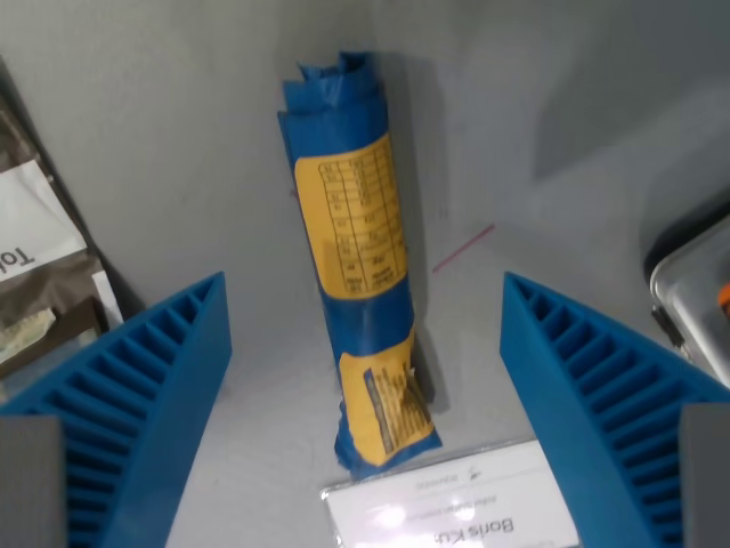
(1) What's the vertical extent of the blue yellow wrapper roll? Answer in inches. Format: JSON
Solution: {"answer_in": 1.3}
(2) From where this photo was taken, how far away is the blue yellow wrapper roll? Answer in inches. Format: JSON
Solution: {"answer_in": 8.2}
